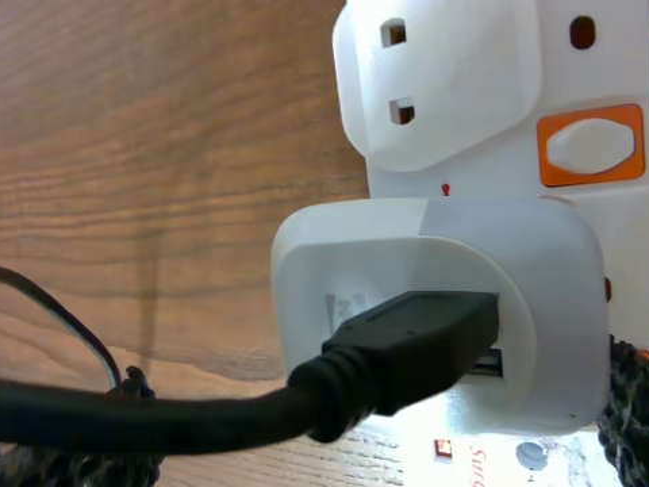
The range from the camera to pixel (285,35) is 0.150 metres.
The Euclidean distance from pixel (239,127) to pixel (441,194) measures 0.092 metres.
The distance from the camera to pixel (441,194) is 0.103 metres.
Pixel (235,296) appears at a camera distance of 0.180 metres.
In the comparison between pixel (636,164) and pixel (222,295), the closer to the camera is pixel (636,164).
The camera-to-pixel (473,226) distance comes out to 0.071 metres.
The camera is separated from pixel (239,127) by 0.166 metres.
